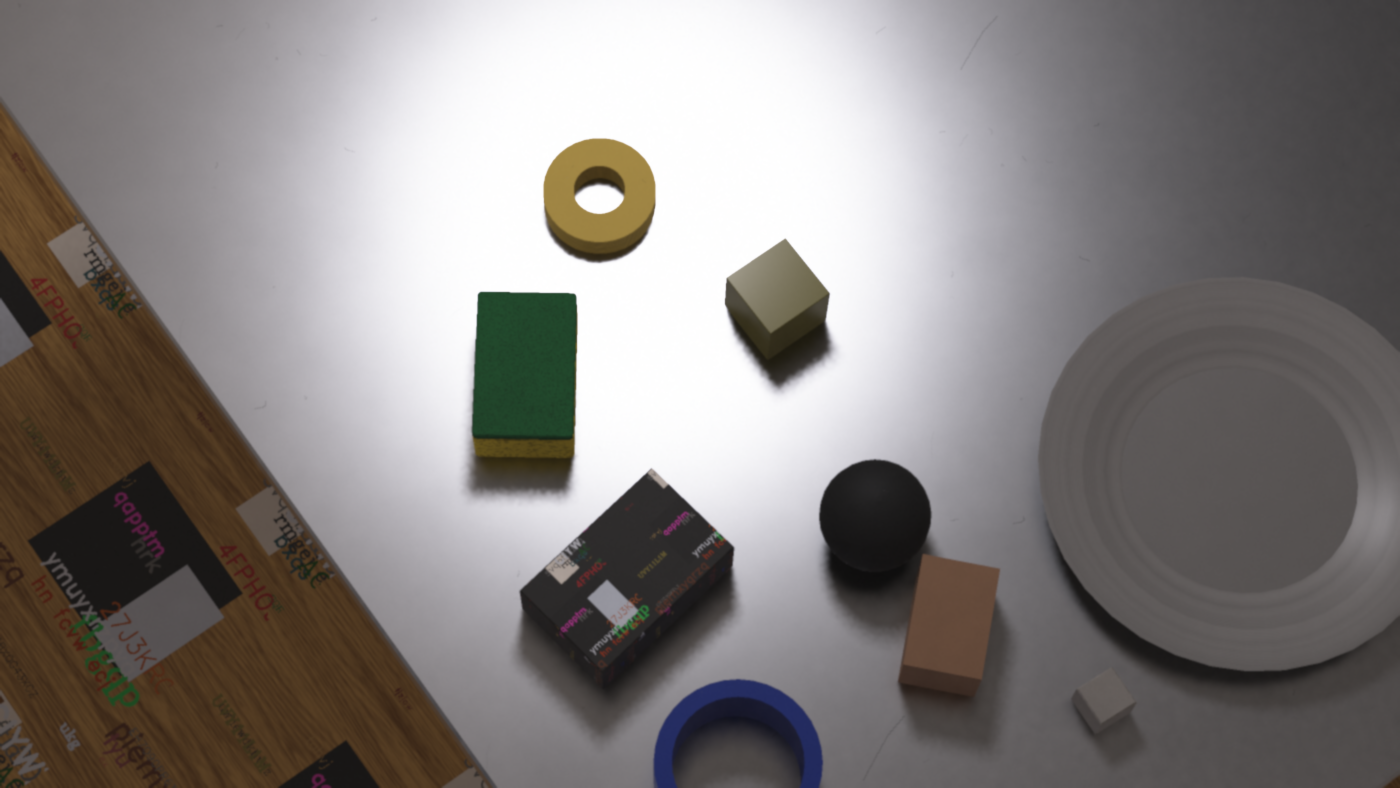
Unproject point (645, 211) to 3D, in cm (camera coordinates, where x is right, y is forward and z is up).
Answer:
(-3.4, 182.5, 11.3)

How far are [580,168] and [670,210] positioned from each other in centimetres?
6.3

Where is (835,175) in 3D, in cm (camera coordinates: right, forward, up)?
(8.6, 185.6, 13.8)

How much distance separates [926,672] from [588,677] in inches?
7.89

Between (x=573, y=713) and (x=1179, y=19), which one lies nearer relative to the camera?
(x=573, y=713)

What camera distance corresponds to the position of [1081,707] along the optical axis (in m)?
1.732

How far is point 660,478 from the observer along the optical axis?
174.3 centimetres

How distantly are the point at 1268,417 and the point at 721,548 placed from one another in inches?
13.85

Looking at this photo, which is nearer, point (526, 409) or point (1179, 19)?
point (526, 409)

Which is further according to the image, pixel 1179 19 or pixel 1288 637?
pixel 1179 19

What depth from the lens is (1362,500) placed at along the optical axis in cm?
178.3

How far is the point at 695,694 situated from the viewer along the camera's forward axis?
1692 millimetres

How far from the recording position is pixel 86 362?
99.52 inches

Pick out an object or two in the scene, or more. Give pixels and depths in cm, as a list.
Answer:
- ball (875, 515): 171.2 cm
- block (949, 625): 171.5 cm

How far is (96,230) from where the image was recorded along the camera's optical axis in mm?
1836

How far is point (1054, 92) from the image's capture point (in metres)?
1.878

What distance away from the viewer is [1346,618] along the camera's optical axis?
174.6cm

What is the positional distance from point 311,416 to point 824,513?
0.322m
